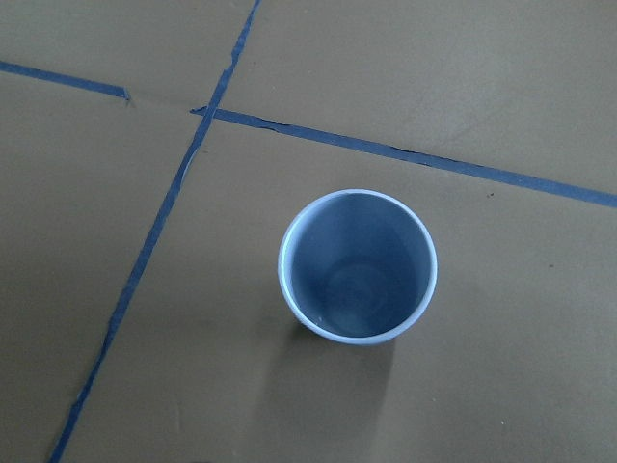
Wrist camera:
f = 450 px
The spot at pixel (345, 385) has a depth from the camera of 11.8 inches.
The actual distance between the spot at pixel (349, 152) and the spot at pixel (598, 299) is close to 8.0 inches.
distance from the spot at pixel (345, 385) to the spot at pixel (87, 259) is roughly 8.8 inches
